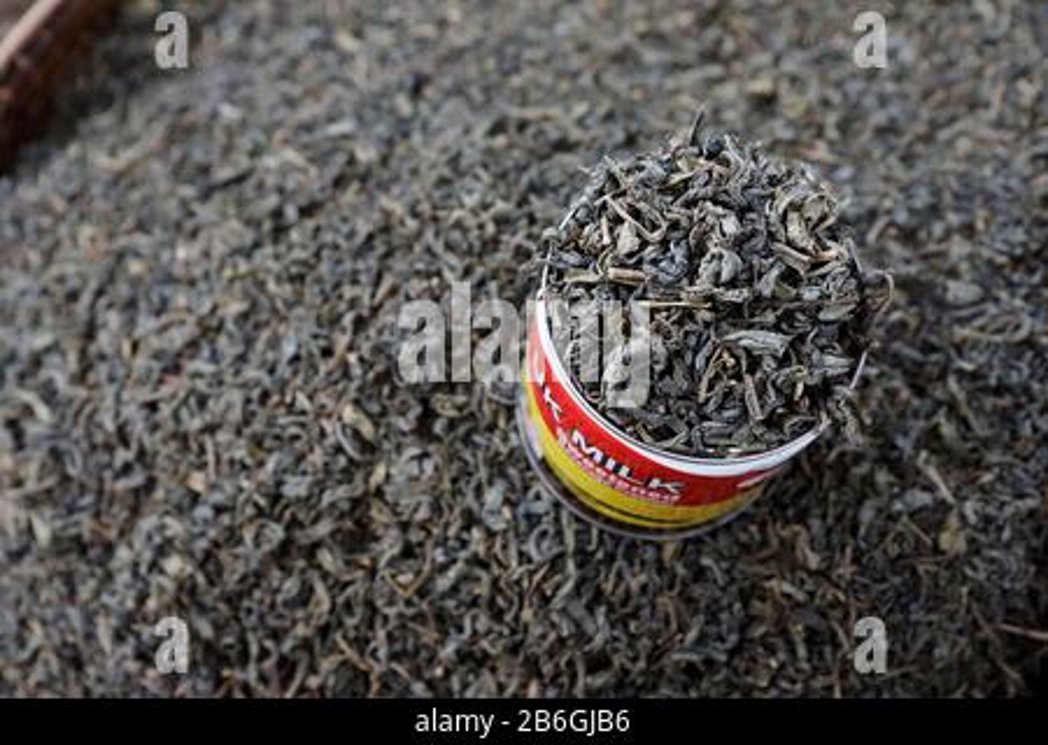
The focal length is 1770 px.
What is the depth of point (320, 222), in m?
0.514
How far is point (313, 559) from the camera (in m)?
0.488
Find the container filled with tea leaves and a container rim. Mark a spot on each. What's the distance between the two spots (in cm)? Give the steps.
Container filled with tea leaves: pixel (692, 336), depth: about 41.6 cm
Container rim: pixel (657, 452), depth: about 41.5 cm
Offset in the image plane: about 2.9 cm
Depth offset = 41.6 - 41.5 = 0.1 cm
Straight-line distance = sqrt(offset in the image plane^2 + depth offset^2) = sqrt(2.9^2 + 0.1^2) = 2.9 cm
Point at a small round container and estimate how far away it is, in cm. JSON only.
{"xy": [625, 459], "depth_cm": 42.3}
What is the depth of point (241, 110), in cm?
55.7
